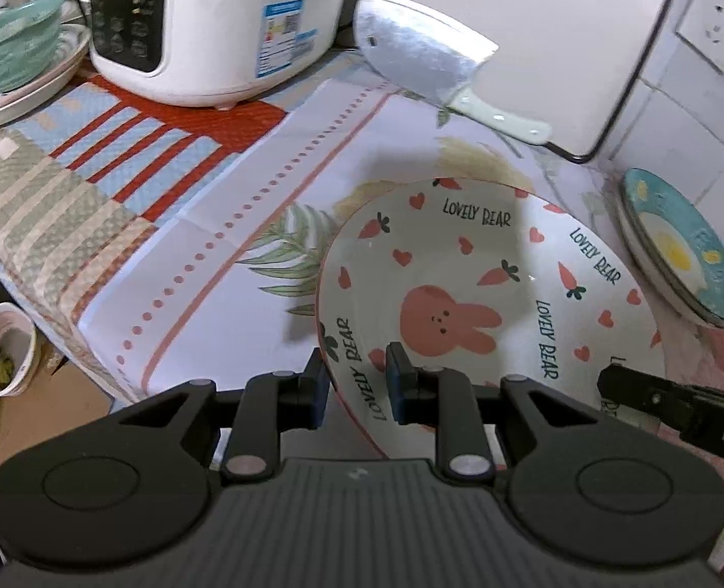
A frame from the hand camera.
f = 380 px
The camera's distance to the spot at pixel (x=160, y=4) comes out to 7.1 inches.
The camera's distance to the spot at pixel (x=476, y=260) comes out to 8.7 inches.
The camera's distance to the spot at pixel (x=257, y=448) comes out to 2.7 inches.
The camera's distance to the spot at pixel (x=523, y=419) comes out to 3.1 inches.
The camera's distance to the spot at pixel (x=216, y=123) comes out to 11.1 inches.
